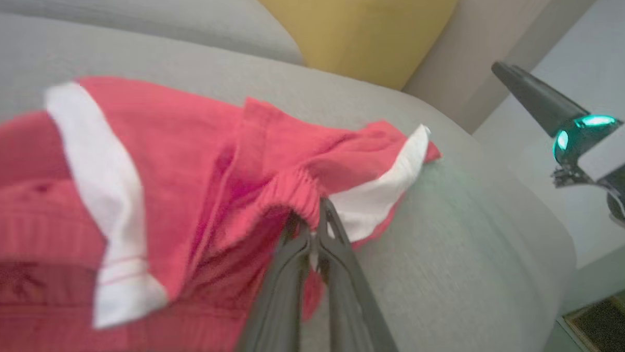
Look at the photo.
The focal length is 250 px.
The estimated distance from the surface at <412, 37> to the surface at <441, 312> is 26.2 in.
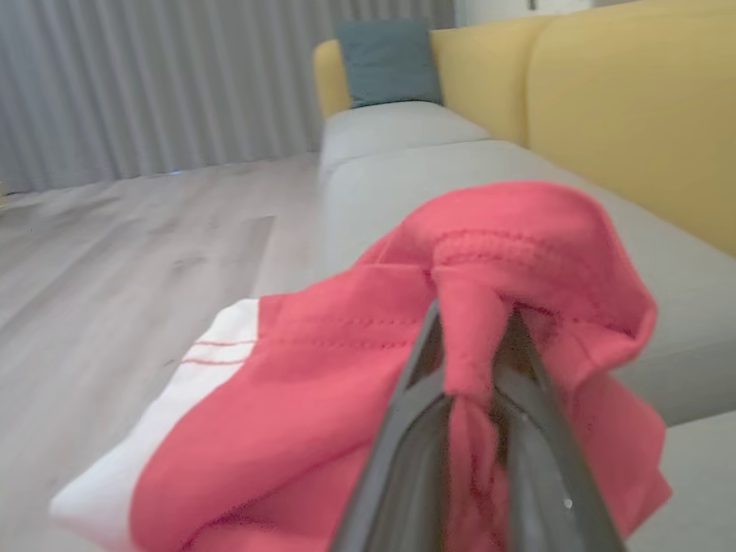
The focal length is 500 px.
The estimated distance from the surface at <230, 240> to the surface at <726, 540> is 79.2 in.
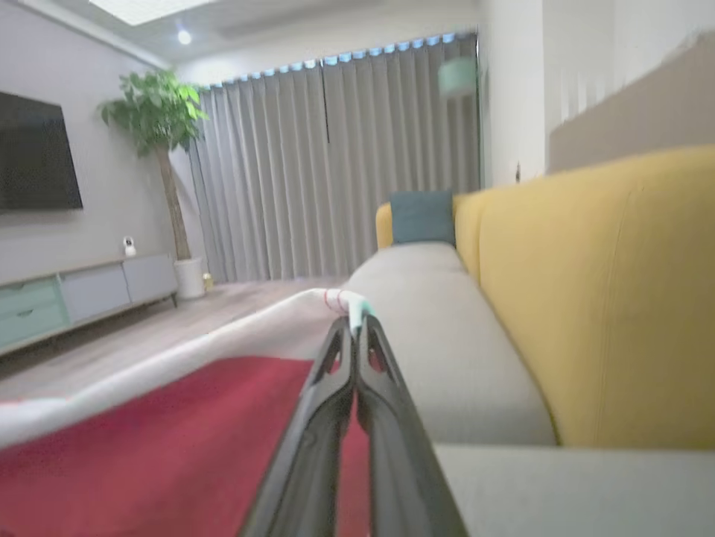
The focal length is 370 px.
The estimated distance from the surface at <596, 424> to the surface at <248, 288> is 140.5 in.
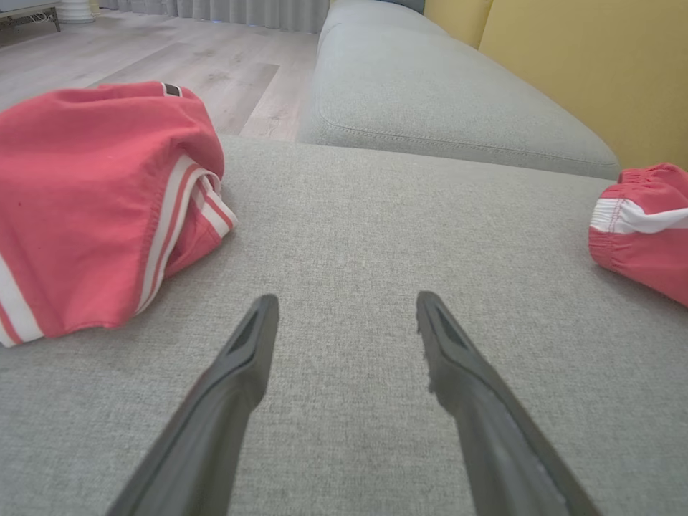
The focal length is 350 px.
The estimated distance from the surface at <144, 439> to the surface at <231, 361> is 3.6 in.
